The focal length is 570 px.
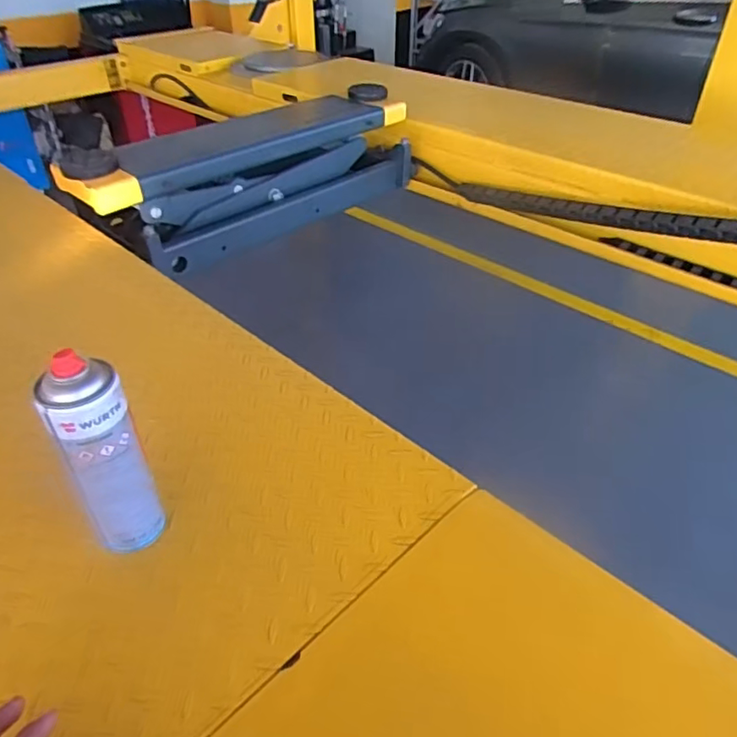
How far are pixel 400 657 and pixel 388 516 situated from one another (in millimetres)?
144

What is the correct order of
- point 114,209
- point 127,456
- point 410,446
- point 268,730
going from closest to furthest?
point 268,730 → point 127,456 → point 410,446 → point 114,209

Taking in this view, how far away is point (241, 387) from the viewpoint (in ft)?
2.483

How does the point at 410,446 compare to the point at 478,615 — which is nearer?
the point at 478,615

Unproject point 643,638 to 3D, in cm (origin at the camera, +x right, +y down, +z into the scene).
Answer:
(22.5, 22.1, 47.3)

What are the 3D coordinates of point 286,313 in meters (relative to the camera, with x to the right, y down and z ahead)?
(-0.420, -0.282, 2.918)

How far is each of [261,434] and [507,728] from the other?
0.391m

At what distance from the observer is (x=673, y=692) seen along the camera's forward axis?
0.443 m

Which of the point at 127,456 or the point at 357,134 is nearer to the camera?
the point at 127,456

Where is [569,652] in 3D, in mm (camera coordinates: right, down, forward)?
(165, 234, 475)

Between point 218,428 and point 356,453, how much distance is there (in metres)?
0.173

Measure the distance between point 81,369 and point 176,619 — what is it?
0.239m

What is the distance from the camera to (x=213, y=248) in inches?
53.14

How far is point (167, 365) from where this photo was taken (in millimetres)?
794

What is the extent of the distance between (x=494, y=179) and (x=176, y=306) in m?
0.976

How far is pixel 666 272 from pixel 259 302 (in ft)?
5.999

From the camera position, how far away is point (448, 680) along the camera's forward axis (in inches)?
18.70

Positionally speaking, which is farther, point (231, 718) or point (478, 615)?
point (478, 615)

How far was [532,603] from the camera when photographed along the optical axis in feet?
1.668

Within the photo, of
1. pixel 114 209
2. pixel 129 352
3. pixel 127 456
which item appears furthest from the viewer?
pixel 114 209

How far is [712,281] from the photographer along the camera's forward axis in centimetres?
123.5

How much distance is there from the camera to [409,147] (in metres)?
1.636

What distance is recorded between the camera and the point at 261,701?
1.501ft
